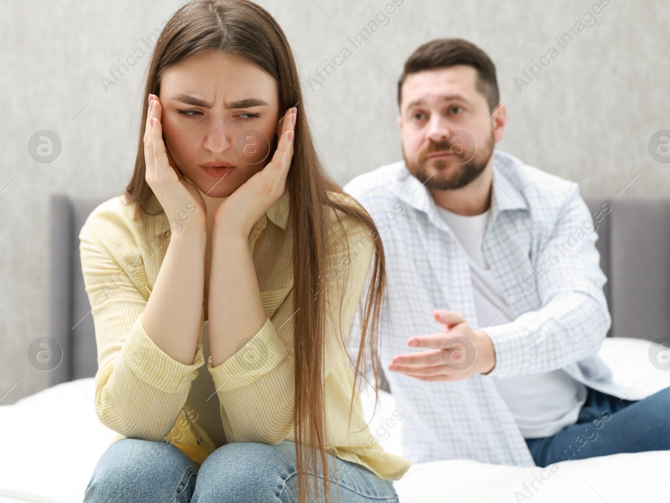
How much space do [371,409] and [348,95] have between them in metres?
1.11

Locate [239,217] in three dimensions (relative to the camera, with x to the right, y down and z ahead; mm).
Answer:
(-137, -49, 907)

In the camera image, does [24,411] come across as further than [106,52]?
No

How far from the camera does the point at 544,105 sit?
2.11m

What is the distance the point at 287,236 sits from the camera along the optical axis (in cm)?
100

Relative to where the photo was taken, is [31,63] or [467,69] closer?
[467,69]

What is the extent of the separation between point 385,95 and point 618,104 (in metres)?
0.79

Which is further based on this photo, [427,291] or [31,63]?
[31,63]

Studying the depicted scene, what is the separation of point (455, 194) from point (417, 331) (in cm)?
34

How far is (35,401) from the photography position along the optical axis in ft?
5.43

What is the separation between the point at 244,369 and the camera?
843 mm

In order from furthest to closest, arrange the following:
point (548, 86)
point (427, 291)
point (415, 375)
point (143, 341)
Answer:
point (548, 86) > point (427, 291) > point (415, 375) > point (143, 341)

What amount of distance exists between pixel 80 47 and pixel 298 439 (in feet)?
6.01

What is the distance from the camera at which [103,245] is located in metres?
0.98

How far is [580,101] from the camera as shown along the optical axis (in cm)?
210

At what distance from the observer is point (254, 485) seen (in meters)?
0.75

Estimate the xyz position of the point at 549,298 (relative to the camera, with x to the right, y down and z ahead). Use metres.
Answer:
(0.47, 0.10, 1.34)

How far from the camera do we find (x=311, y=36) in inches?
85.8

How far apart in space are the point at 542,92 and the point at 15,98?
1796mm

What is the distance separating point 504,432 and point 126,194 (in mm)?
854

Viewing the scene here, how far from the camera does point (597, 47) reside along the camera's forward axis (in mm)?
2088

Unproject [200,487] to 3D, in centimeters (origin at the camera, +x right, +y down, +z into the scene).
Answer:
(-17, 29, 78)

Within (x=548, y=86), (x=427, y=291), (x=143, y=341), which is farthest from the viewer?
(x=548, y=86)
